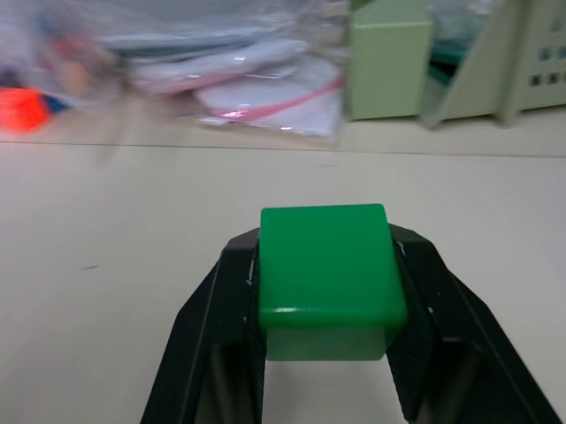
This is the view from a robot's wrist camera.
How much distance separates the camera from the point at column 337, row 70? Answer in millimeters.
359 mm

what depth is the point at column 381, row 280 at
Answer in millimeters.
69 mm

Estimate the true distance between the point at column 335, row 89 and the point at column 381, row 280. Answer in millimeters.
310 mm

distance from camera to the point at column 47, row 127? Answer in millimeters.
378 mm

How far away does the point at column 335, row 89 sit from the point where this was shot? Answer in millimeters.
346 mm

